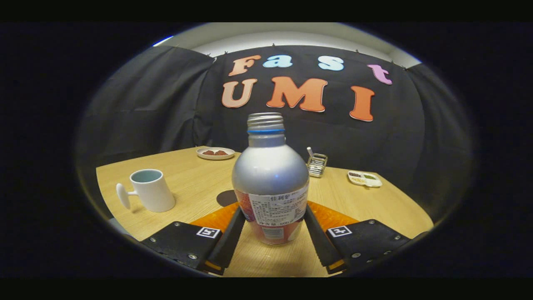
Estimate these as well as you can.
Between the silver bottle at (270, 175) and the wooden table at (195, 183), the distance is 370 mm.
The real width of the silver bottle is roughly 61 mm.
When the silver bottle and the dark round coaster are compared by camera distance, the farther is the dark round coaster.
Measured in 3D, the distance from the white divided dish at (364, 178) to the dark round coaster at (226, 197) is 557 mm.
